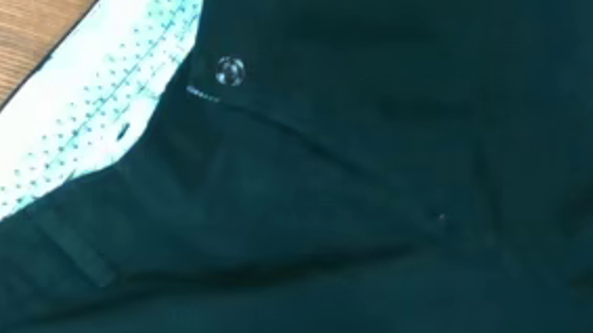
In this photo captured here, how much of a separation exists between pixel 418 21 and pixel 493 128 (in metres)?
0.07

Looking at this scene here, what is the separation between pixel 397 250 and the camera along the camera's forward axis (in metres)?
0.35

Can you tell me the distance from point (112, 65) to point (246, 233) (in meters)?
0.10

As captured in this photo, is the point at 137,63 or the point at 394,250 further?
the point at 394,250

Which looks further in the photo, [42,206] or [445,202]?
[445,202]

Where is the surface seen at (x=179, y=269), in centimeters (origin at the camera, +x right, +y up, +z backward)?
(-5.5, -4.7, -31.3)

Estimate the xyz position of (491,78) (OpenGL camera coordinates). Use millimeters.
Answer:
(103, 48, -393)

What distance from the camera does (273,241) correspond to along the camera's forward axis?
0.33 meters

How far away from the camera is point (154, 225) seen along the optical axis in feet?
1.02

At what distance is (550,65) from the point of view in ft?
1.34

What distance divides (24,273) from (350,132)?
17.3 centimetres

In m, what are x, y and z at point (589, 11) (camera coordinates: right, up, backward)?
(0.166, 0.090, -0.424)

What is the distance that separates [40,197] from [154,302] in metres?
0.07

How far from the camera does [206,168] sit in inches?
12.74

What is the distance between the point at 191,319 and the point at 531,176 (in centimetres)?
20.0

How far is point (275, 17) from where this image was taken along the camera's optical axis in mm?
347

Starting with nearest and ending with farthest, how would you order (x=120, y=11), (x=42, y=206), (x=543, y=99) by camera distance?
(x=42, y=206) → (x=120, y=11) → (x=543, y=99)

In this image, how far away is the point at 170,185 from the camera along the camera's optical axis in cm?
31.6

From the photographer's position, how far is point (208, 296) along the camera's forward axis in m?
0.31

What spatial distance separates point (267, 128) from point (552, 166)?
0.16 metres

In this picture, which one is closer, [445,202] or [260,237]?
[260,237]

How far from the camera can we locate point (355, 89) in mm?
359

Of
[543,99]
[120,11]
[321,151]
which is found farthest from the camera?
[543,99]
